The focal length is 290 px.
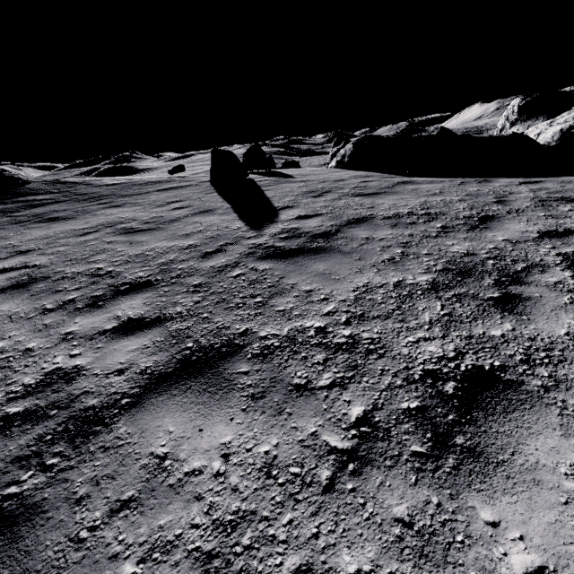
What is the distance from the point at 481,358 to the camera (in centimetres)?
226

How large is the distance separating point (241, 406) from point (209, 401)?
0.88 ft

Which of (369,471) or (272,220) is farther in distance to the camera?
(272,220)

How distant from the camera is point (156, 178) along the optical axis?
1620cm

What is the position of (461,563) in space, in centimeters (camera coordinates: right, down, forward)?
(76, 121, 125)

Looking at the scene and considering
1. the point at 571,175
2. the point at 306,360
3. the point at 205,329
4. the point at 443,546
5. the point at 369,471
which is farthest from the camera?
the point at 571,175

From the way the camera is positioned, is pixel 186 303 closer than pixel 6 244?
Yes

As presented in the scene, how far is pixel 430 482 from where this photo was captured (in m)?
1.54

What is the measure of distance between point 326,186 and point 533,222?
18.2 feet

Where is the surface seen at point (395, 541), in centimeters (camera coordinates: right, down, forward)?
(51, 119, 134)

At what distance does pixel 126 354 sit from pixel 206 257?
7.48 ft

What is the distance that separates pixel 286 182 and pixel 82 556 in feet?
34.0

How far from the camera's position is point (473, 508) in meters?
1.42

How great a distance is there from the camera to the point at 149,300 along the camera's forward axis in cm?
372

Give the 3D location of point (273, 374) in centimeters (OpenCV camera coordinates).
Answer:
(-11, 72, 235)

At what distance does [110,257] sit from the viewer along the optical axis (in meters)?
5.27

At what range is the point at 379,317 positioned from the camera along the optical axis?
2879mm

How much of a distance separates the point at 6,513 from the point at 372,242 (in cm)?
464

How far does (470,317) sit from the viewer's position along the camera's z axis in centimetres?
272

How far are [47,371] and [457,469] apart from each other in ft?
11.1

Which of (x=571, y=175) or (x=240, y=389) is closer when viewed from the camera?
(x=240, y=389)

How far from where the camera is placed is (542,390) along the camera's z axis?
76.8 inches

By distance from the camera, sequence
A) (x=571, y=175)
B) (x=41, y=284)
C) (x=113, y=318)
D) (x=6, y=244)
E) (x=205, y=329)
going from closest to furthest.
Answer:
(x=205, y=329) < (x=113, y=318) < (x=41, y=284) < (x=6, y=244) < (x=571, y=175)
